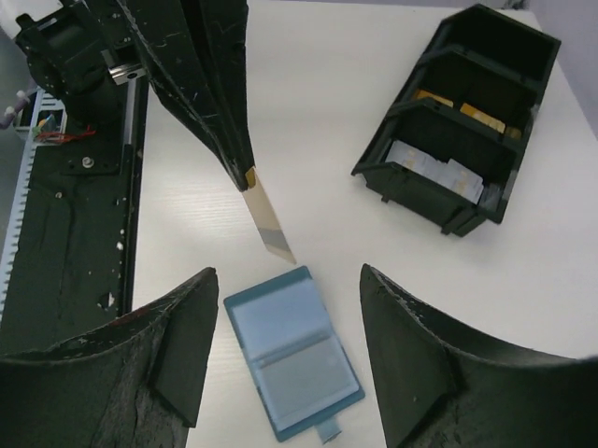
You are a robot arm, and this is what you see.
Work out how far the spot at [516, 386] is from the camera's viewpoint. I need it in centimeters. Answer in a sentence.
The z-distance from the camera to the spot at [516, 386] is 4.7cm.
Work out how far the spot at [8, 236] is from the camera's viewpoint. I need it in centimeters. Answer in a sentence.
The z-distance from the camera to the spot at [8, 236] is 41.6cm.
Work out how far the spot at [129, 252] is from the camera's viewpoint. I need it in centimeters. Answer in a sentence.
The z-distance from the camera to the spot at [129, 252] is 42.8cm.
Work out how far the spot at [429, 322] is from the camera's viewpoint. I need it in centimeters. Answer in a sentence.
The z-distance from the camera to the spot at [429, 322] is 9.1cm.
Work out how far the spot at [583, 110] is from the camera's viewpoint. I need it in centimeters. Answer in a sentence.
The z-distance from the camera to the spot at [583, 110] is 60.9cm.
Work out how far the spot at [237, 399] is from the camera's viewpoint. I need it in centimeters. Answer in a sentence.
The z-distance from the camera to the spot at [237, 399] is 37.9cm.
